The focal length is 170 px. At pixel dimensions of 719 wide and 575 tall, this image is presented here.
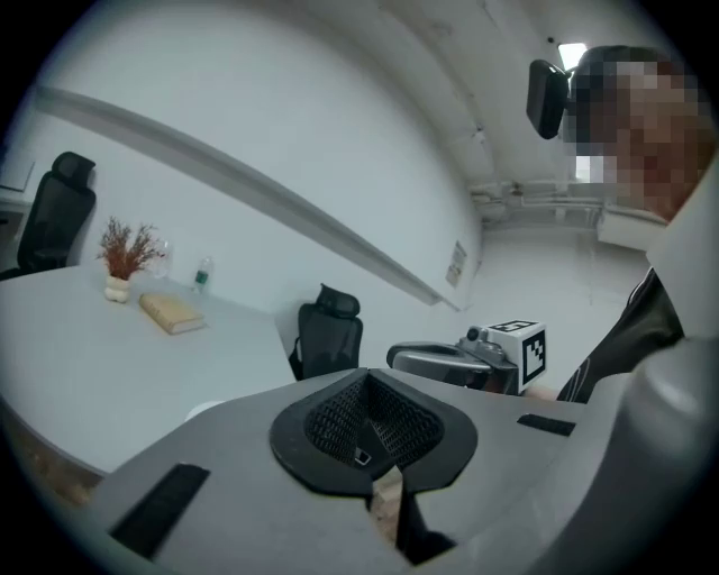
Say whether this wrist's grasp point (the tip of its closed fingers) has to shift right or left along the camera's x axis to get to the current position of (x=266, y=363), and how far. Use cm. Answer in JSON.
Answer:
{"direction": "left", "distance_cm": 33.5}

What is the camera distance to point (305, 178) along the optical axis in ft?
2.78

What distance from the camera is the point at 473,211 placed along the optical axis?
2.16 m

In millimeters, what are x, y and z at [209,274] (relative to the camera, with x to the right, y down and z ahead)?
(-864, -71, 763)

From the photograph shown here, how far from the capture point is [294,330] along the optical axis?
1125mm

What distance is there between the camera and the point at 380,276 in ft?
4.91

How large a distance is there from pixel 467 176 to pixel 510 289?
166.7 cm

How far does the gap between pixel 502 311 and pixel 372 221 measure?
7.227 feet

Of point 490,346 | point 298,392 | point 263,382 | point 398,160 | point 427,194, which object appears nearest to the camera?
point 298,392

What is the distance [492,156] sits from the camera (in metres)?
1.33

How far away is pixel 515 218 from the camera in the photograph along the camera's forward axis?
204.5cm

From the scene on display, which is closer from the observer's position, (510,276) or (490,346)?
(490,346)

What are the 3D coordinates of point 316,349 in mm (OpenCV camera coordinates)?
(-257, 343, 878)

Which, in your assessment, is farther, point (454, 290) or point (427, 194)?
point (454, 290)

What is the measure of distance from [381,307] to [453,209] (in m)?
1.46

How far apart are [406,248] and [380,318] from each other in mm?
682

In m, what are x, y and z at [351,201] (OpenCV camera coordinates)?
(-0.080, -0.562, 1.041)

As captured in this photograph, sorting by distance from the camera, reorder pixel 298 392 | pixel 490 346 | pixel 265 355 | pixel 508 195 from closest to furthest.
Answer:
pixel 298 392 < pixel 490 346 < pixel 265 355 < pixel 508 195

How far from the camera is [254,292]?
937mm

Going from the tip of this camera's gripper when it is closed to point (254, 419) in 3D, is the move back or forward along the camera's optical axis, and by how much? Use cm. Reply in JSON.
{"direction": "back", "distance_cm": 6.2}

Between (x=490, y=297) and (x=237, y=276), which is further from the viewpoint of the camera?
(x=490, y=297)

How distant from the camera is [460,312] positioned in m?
2.41

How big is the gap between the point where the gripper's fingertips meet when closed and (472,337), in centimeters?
16.5

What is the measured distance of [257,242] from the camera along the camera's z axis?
89.9cm

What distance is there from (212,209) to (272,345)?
820mm

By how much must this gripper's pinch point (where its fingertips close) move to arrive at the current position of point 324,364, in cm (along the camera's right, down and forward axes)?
(-22.5, 37.5, 77.0)

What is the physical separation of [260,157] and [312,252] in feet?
2.12
